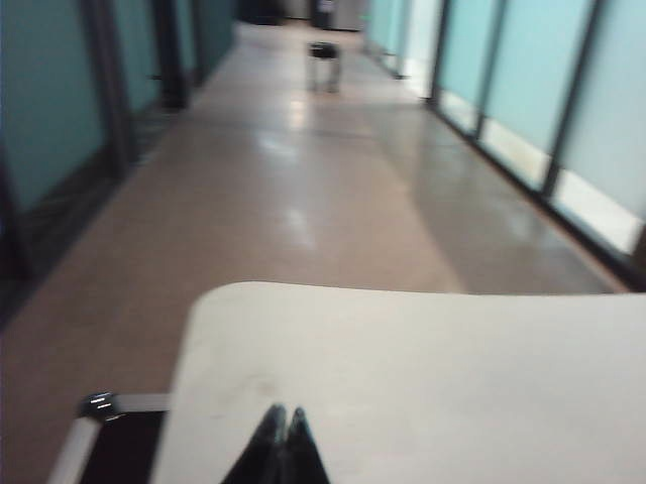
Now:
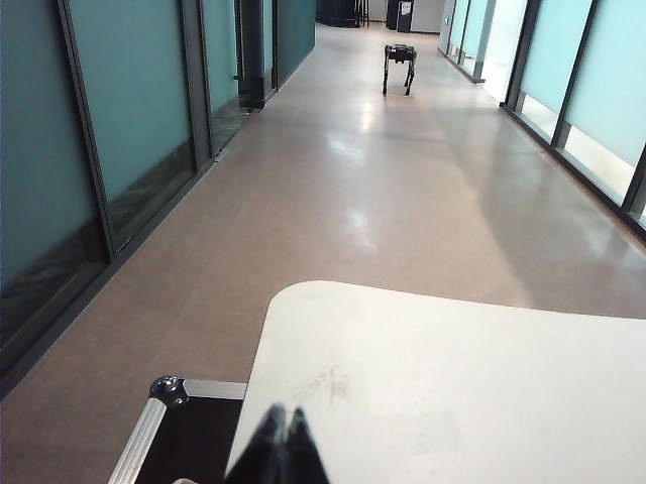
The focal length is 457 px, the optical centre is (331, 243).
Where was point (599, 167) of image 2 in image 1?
[515, 156]
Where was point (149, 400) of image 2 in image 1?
[81, 420]
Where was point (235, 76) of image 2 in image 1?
[154, 76]
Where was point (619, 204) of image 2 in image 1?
[537, 189]
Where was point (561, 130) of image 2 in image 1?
[481, 123]
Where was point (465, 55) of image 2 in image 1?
[387, 53]
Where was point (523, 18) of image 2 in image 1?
[440, 17]
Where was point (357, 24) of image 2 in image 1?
[279, 22]
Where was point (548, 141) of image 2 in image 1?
[470, 134]
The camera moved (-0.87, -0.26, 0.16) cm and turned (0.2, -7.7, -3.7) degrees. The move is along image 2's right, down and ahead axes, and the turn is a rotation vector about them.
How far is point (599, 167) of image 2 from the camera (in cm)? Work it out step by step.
In image 1: (515, 156)
Lens distortion: small
Without the rotation = (515, 156) rotated by (-0.2, 7.7, 3.7) degrees = (596, 167)
Disparity in x = 596 − 599 = -3 px, too small to triangulate
Depth ≈ 279.5 cm
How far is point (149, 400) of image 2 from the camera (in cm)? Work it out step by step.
In image 1: (81, 420)
Lens distortion: small
Without the rotation = (81, 420) rotated by (-0.2, 7.7, 3.7) degrees = (145, 397)
Disparity in x = 145 − 149 = -4 px, too small to triangulate
Depth ≈ 60.1 cm
